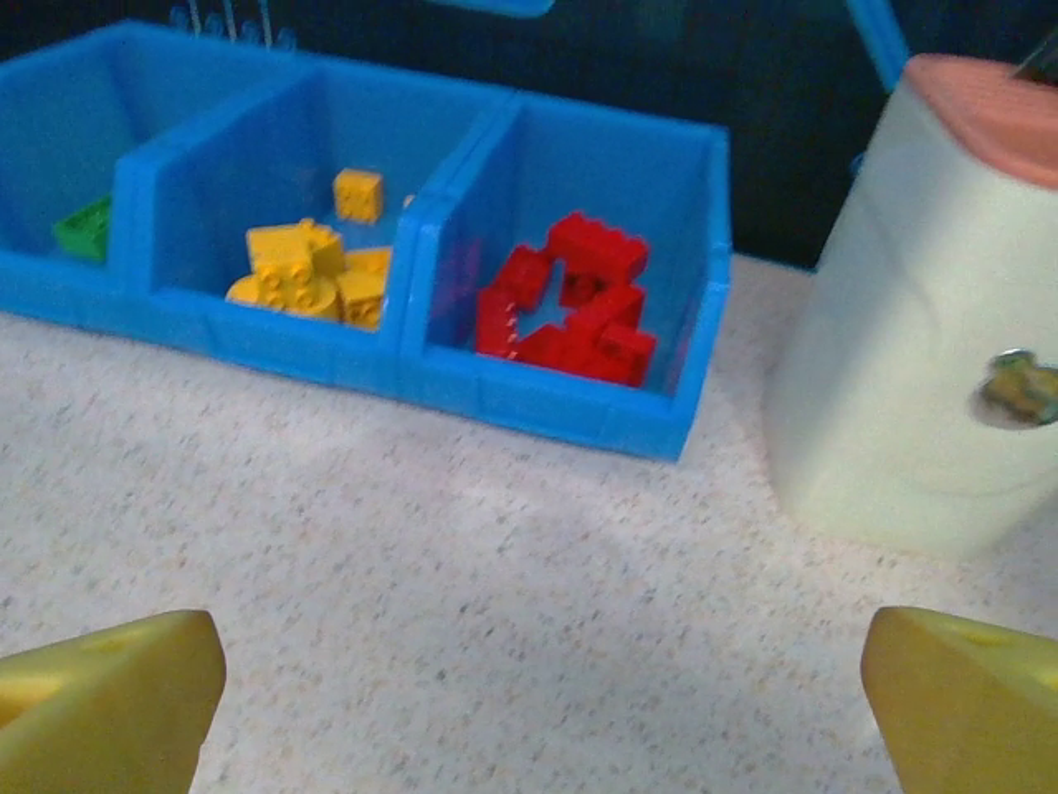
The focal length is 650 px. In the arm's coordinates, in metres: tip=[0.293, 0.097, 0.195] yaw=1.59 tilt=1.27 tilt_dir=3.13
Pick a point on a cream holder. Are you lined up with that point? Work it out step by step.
Cream holder: pixel (926, 331)
Going straight down, the gripper lands: below the image
Gap right in the image ≈ 0.160 m
Gap up in the image ≈ 0.158 m
Image right, in the arm's axes = (cos(yaw), sin(yaw)) = (cos(1.59), sin(1.59)) = (-0.019, 1.000)
Image up, in the arm's axes = (-sin(yaw), cos(yaw)) = (-1.000, -0.019)
Move = gap right × image right + gap up × image up = 0.160 × (-0.019, 1.000) + 0.158 × (-1.000, -0.019) = (-0.161, 0.157) m
Target = tip + move = (0.293, 0.097) + (-0.161, 0.157) = (0.132, 0.254) m
Length of the move = √((-0.161)² + 0.157²) = 0.225 m
Lined up (within 0.02 m)? 0.225 ≥ 0.02, so no
